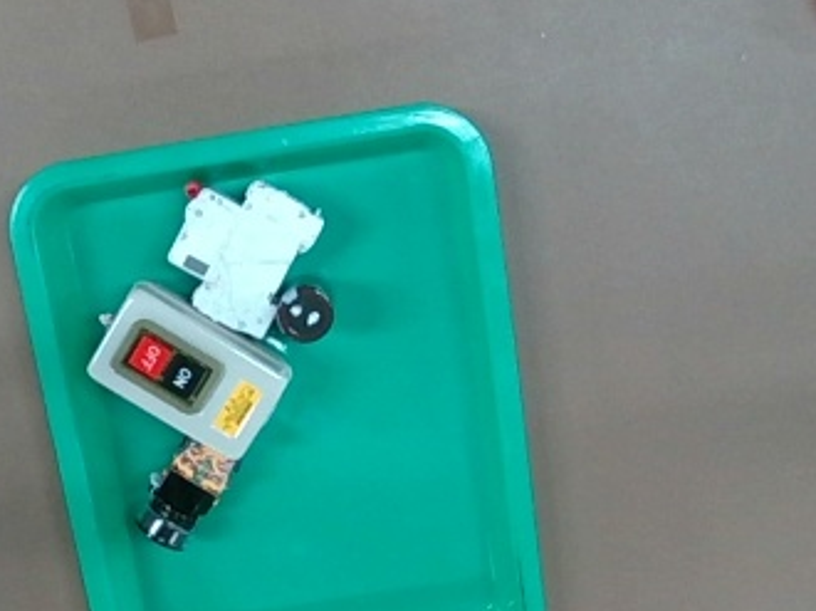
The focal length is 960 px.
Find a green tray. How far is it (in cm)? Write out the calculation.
Position in the image: (367, 555)
Edge pixels: (58, 448), (518, 378)
Apparent span = √((518 − 58)² + (448 − 378)²) = 465 px
Physical span ≈ 25.9 cm
Depth = focal length × physical span / apparent span = 960 × 25.9 / 465 = 53.5 cm
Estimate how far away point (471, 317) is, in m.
0.543
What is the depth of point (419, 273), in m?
0.545
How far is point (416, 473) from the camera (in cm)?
57.0
